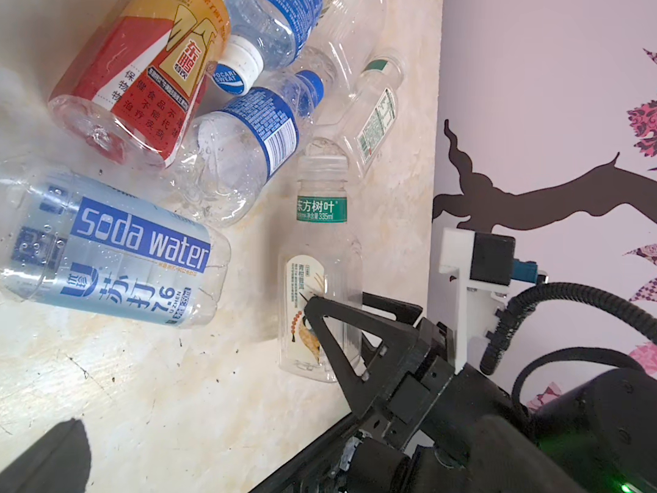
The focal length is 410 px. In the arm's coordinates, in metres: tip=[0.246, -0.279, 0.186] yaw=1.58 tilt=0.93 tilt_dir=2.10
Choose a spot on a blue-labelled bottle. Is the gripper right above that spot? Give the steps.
Blue-labelled bottle: at (56, 237)
Going straight down, the gripper lands at: (9, 306)
Gap right in the image ~ 0.001 m
Gap up in the image ~ 0.037 m
Image right, in the arm's axes = (cos(yaw), sin(yaw)) = (cos(1.58), sin(1.58)) = (-0.009, 1.000)
Image up, in the arm's axes = (-sin(yaw), cos(yaw)) = (-1.000, -0.009)
Move = gap right * image right + gap up * image up = 0.001 * (-0.009, 1.000) + 0.037 * (-1.000, -0.009) = (-0.037, 0.001) m
Target = tip + move = (0.246, -0.279) + (-0.037, 0.001) = (0.209, -0.278) m
Distance to move = sqrt((-0.037)**2 + 0.001**2) = 0.037 m
Lined up (within 0.02 m)? 0.037 >= 0.02, so no
